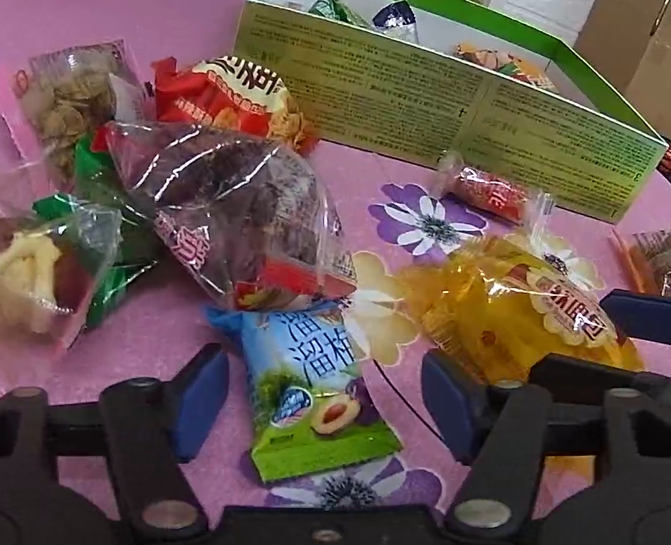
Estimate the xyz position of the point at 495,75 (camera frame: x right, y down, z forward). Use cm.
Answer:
(8.5, -10.3, 25.8)

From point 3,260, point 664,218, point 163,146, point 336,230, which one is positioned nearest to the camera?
point 3,260

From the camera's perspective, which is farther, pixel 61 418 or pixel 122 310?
pixel 122 310

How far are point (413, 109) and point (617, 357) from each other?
0.17 metres

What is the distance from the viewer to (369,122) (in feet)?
0.92

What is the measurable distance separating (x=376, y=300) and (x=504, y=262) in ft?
0.18

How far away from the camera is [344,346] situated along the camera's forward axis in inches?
6.24

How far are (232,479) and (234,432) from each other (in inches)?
0.61

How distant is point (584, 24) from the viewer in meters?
0.77

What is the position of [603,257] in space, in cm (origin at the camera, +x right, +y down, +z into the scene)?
(16.4, -0.7, 29.5)

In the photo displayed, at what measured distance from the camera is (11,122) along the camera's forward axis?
0.628ft

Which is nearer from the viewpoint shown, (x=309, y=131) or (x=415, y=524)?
(x=415, y=524)

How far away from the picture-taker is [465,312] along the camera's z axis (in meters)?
0.18

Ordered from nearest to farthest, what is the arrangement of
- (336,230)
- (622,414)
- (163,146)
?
(622,414)
(163,146)
(336,230)

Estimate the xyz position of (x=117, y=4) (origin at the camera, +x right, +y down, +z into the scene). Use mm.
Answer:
(-181, -218, 369)

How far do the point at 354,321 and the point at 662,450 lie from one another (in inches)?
5.28

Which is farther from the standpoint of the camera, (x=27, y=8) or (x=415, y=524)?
(x=27, y=8)

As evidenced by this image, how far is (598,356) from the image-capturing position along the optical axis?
16.2 centimetres

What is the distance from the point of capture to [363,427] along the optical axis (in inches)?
6.02

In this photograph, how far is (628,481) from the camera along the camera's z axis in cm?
5.9

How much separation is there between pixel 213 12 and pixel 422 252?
0.31m

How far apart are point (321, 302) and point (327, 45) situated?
0.15m

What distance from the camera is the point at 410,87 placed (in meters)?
0.27
